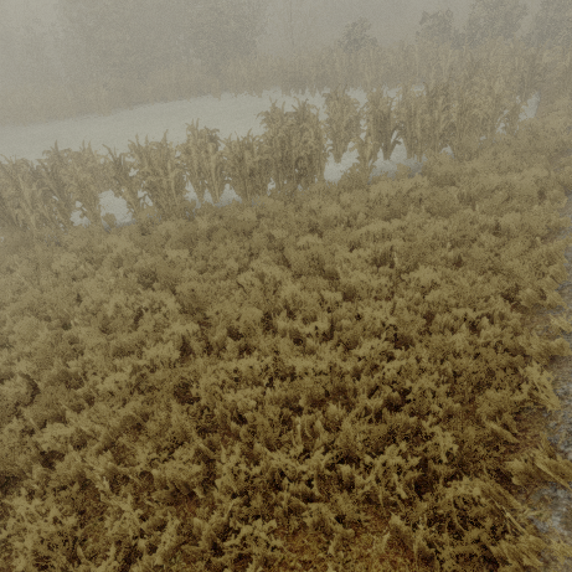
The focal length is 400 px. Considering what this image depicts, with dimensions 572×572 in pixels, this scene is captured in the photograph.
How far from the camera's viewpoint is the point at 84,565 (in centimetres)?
395

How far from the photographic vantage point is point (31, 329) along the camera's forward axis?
740 centimetres

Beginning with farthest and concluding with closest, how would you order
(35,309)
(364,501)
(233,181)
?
(233,181)
(35,309)
(364,501)

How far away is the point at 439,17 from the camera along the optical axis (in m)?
24.5

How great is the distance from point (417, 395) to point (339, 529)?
2.00 m

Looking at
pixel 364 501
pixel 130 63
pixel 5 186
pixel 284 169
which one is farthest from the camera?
pixel 130 63

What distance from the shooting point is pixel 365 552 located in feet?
13.3

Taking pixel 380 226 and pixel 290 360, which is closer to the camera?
pixel 290 360

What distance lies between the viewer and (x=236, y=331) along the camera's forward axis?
289 inches

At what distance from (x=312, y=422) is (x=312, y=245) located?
449 cm

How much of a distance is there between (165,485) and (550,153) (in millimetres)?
13007

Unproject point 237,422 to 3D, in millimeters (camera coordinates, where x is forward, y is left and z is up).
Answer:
(5661, 710, -2019)

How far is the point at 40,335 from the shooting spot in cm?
702

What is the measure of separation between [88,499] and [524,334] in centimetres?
677

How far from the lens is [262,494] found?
4721 mm

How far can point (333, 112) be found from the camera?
1500cm

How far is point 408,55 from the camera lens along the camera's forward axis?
64.5 feet

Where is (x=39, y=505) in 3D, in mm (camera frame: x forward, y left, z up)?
(4676, 3069, -2736)

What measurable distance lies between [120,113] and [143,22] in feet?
23.9

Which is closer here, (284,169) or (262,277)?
(262,277)

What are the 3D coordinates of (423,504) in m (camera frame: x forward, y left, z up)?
(3.96, -1.45, -2.30)

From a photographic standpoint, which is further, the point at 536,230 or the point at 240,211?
the point at 240,211

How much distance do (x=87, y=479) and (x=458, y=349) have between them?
5641mm
